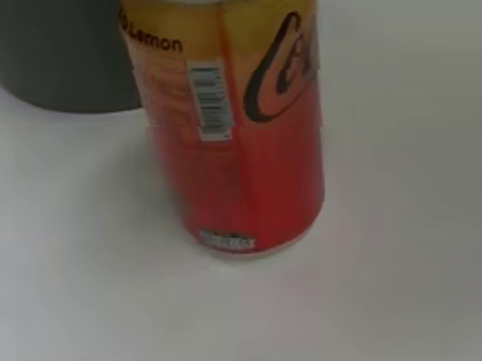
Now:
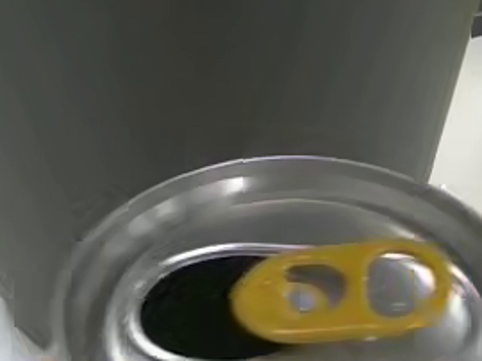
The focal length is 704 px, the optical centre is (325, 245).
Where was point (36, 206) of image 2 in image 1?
[40, 2]
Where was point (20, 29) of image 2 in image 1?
out of view
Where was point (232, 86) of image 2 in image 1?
out of view
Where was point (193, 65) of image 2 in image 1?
out of view
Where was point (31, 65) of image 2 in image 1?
out of view
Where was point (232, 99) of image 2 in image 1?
out of view
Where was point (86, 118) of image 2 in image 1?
out of view
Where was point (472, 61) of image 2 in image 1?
out of view
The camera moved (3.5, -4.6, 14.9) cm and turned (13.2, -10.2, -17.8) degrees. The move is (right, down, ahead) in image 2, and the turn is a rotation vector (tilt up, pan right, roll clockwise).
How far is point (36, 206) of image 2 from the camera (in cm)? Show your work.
Match in image 1: (40, 2)
Lens distortion: small
Corrected for the turn = (40, 2) rotated by (-13.2, 10.2, 17.8) degrees = (242, 129)
Shift in x = 242 − 36 = 206 px
Pixels from centre = 242 − 325 = -83 px
Depth = (focal length × move right − pixels from centre × move ahead) ÷ shift = (704 × 3.5 − (-83) × 14.9) ÷ 206 = (2464 − (-1236.7)) ÷ 206 = 3700.7 ÷ 206 = 18.0 cm
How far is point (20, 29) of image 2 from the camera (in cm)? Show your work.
Match in image 1: out of view, so can't triangulate
Estimated depth ≈ 14.1 cm
